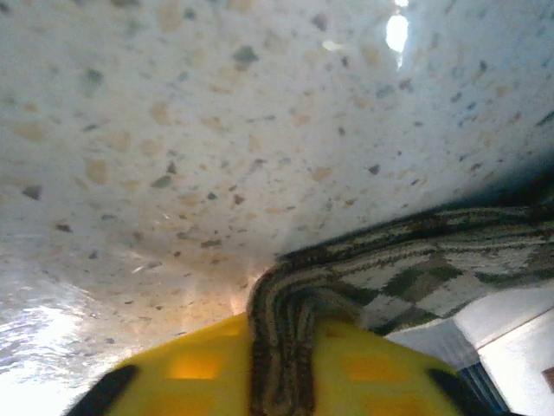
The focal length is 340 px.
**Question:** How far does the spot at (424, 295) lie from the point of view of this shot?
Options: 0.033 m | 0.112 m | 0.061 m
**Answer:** 0.112 m

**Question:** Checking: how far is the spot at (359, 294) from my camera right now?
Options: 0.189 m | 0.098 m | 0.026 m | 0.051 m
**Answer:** 0.098 m

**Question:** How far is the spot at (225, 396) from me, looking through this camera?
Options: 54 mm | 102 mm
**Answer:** 54 mm

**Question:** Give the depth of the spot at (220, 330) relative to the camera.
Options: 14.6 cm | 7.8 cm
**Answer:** 7.8 cm

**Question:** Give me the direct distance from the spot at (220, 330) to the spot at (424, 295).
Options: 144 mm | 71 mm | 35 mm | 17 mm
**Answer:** 71 mm

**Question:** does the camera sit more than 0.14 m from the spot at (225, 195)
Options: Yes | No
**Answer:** No

